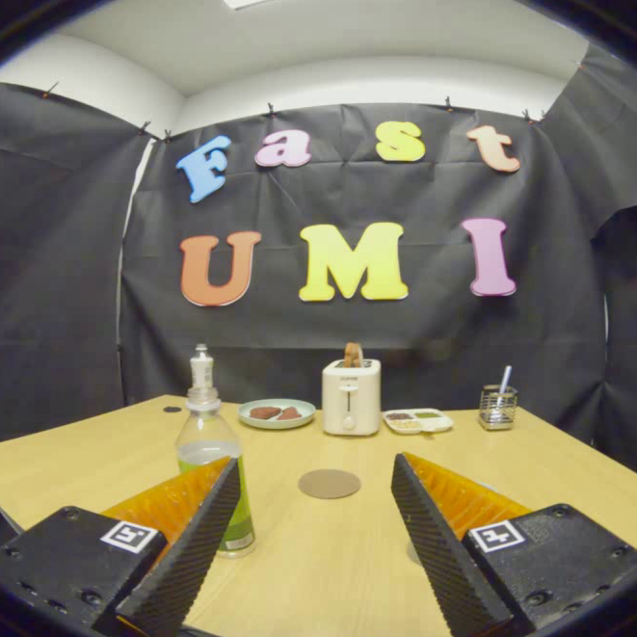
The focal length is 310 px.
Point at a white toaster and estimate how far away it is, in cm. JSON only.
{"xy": [351, 397], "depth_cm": 63.7}
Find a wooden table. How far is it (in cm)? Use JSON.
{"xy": [563, 464], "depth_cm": 36.1}
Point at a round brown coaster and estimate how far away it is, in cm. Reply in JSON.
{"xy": [330, 484], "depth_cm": 41.3}
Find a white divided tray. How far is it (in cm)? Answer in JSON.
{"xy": [417, 421], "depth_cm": 67.0}
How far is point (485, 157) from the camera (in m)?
0.869
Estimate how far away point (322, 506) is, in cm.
35.1
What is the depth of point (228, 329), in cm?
101.6
